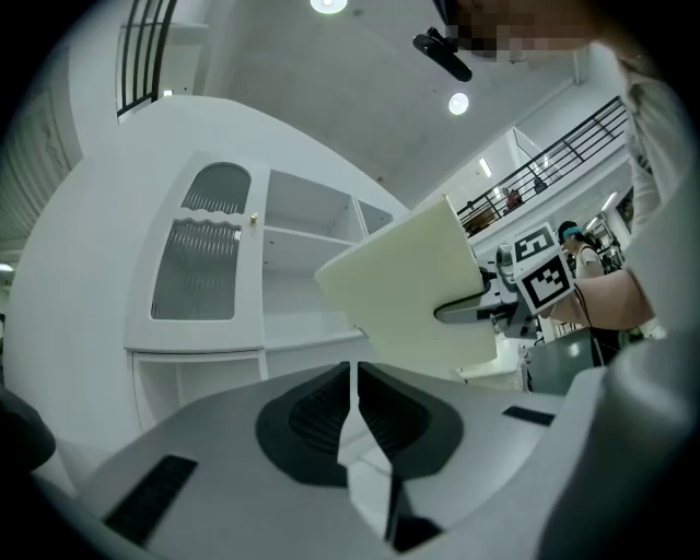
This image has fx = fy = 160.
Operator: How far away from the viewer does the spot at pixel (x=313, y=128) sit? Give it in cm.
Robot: 292.8 cm
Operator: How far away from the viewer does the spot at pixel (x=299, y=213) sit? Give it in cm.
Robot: 76.1 cm
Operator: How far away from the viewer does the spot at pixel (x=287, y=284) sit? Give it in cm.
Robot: 63.0 cm
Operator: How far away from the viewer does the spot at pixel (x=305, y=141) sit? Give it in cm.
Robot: 124.6 cm
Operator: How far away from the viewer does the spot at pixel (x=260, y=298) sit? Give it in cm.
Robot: 33.5 cm
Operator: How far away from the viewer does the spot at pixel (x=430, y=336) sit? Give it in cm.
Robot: 25.7 cm
